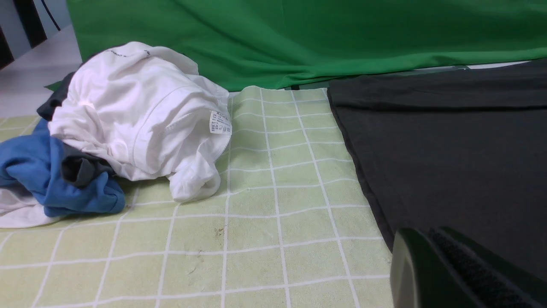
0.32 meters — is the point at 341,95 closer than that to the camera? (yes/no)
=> no
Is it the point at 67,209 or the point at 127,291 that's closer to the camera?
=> point at 127,291
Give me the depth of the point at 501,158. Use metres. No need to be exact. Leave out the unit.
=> 0.39
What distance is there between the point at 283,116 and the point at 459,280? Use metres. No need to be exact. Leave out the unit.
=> 0.44
